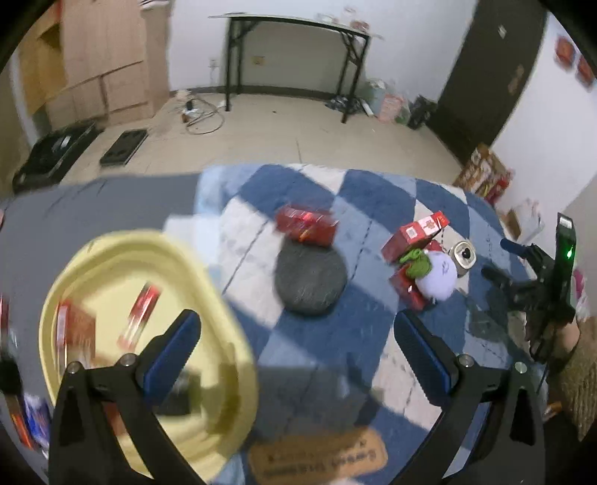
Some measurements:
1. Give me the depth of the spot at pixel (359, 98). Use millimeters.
1532mm.
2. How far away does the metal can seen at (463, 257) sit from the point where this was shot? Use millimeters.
253mm.
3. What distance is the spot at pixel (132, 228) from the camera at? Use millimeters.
227mm.
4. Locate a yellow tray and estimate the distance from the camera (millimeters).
(123, 239), 188mm
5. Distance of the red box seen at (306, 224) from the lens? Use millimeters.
188mm.
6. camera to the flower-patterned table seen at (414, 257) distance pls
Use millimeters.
Not in frame.
